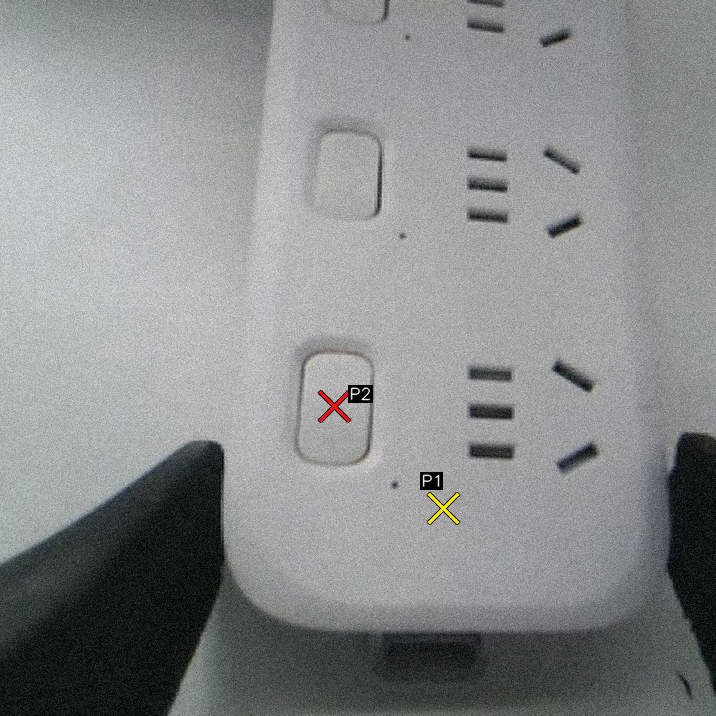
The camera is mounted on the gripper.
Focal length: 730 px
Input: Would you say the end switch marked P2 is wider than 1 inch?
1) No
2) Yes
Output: 1
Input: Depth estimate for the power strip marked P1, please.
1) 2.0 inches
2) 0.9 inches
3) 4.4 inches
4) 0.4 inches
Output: 3
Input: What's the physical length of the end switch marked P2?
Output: 0.7 inches
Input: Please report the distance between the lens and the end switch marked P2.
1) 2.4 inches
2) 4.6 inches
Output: 2
